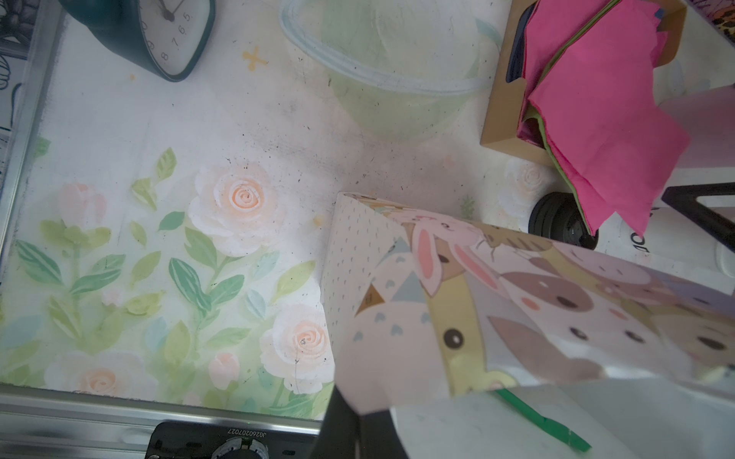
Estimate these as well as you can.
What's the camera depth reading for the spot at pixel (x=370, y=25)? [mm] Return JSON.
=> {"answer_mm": 286}
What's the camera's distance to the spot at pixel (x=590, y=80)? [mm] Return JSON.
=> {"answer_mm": 315}
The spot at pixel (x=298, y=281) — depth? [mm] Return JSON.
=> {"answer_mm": 302}
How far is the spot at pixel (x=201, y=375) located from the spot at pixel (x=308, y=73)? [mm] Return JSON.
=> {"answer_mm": 334}
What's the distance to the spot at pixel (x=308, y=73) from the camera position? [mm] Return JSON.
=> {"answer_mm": 276}
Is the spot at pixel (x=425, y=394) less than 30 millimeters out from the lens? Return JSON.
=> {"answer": false}
